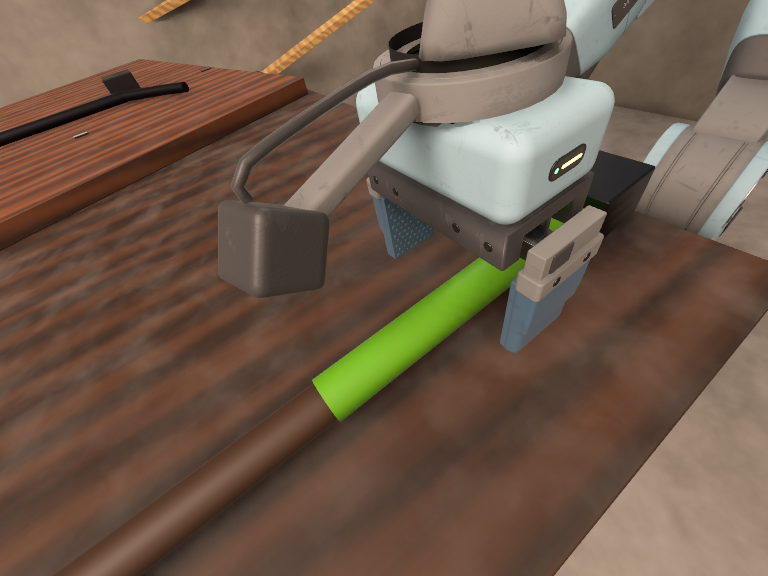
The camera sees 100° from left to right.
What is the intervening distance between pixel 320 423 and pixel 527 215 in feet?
0.49

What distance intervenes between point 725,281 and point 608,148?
1.41 metres

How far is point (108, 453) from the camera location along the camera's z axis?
213 millimetres

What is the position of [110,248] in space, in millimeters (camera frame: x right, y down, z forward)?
(-324, -47, 383)

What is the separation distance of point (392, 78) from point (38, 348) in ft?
1.26

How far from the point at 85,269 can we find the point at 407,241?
0.38 meters

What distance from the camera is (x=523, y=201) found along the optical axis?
108 mm

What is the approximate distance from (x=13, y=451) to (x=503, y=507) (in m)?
0.33

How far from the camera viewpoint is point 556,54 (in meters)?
0.10

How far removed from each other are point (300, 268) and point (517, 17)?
89 mm

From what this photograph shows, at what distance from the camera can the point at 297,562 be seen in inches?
6.25

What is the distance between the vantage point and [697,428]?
632 millimetres

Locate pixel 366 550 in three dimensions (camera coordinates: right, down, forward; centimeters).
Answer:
(-0.9, 12.8, 15.7)

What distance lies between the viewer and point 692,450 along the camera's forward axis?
611 millimetres

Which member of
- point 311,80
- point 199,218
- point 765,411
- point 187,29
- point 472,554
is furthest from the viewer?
point 311,80

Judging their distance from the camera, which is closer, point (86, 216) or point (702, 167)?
point (702, 167)

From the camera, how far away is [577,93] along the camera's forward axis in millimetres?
105

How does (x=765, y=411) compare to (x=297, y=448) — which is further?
(x=765, y=411)

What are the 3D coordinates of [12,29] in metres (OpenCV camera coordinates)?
(-1.328, -0.924, 1.153)

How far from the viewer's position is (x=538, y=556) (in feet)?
0.48

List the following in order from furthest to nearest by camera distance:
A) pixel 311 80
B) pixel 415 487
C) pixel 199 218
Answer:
pixel 311 80 → pixel 199 218 → pixel 415 487

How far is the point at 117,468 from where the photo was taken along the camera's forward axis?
0.672 ft

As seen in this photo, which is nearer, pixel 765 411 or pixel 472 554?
pixel 472 554
